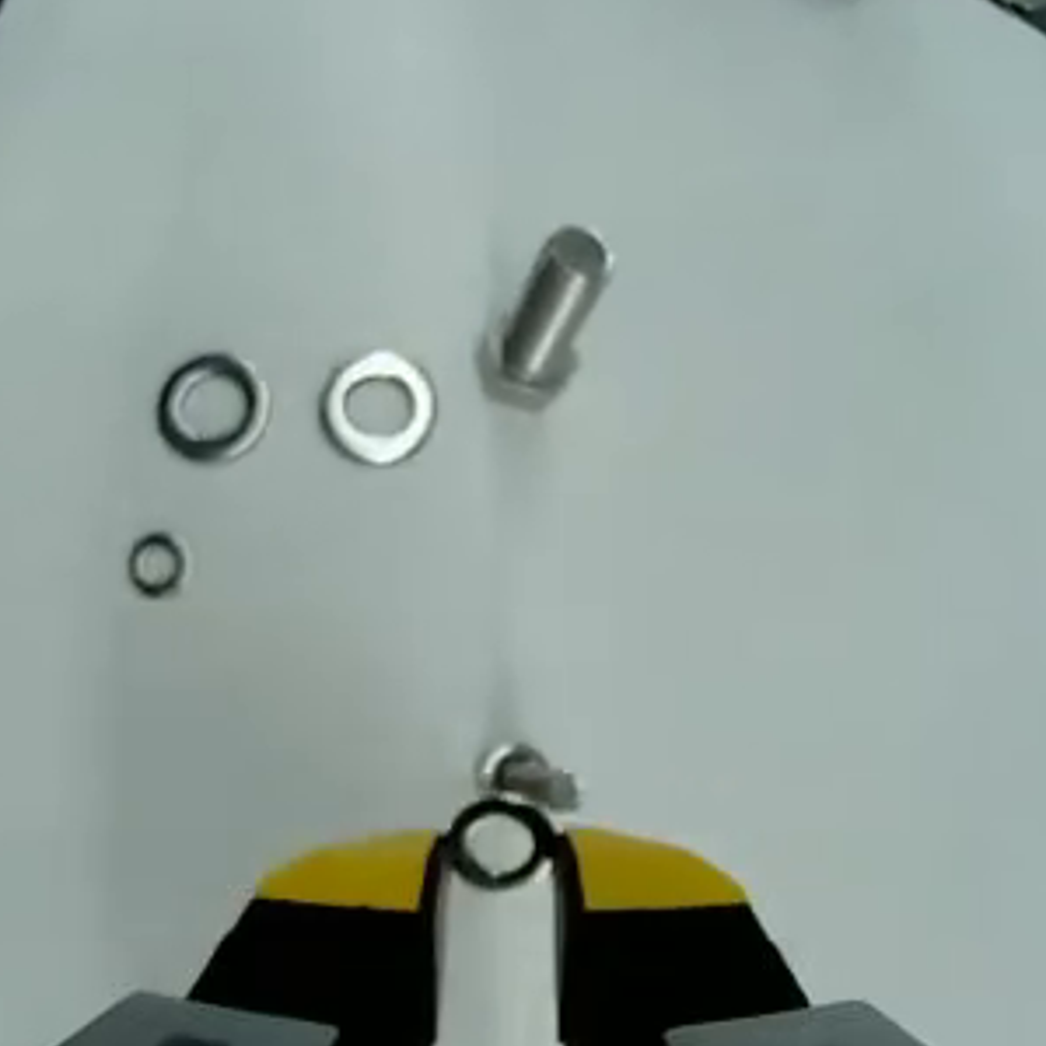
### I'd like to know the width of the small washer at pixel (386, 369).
1.4 in

